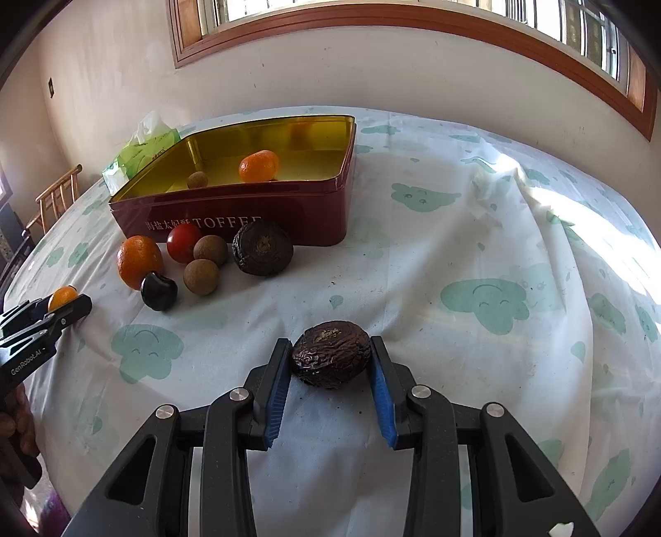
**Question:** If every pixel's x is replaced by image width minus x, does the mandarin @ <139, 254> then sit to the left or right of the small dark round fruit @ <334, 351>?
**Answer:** Right

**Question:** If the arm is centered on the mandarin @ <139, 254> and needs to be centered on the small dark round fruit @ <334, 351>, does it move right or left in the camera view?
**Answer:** Right

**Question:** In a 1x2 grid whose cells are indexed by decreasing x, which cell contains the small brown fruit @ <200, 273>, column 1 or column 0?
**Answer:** Column 1

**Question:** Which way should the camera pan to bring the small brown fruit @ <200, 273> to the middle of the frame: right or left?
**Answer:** Left

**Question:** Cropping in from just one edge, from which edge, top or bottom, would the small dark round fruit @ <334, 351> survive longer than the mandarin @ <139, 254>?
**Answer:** Top

